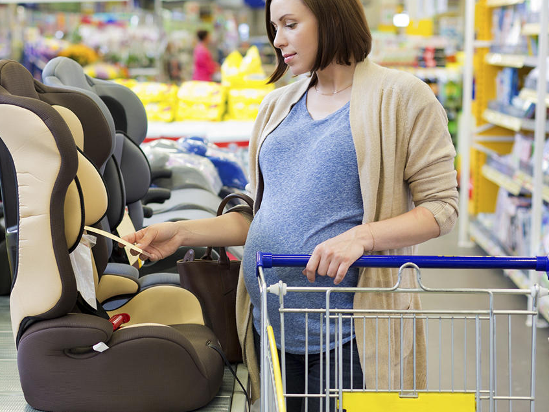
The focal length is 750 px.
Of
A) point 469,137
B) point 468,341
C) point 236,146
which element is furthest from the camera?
point 469,137

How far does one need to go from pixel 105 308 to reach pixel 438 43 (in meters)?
7.72

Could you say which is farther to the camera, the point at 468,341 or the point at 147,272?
the point at 468,341

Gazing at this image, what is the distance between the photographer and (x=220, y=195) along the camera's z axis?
3704 mm

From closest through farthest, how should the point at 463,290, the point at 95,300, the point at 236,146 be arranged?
the point at 463,290 → the point at 95,300 → the point at 236,146

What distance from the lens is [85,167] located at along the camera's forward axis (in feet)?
5.15

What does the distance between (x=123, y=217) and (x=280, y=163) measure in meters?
0.74

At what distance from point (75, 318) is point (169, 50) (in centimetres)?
711

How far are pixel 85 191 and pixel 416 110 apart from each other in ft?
2.35

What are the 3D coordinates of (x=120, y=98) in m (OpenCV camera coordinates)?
(-0.61, -0.43, 2.96)

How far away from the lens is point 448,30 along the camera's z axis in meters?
9.96

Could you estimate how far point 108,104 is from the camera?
2911 millimetres

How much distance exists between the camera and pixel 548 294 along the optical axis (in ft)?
4.28

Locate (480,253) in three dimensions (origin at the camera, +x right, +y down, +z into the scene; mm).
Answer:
(1655, 380, 5993)

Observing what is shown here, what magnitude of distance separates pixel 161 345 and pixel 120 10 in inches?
370

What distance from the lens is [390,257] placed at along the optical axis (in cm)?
140

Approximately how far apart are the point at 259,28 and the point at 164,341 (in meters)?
16.5

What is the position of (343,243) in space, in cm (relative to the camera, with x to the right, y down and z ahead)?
(14, 7, 147)

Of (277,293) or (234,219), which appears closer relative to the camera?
(277,293)

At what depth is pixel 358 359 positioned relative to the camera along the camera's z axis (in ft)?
5.31

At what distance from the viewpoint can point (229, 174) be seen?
13.2 ft

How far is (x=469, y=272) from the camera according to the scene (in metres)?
5.25
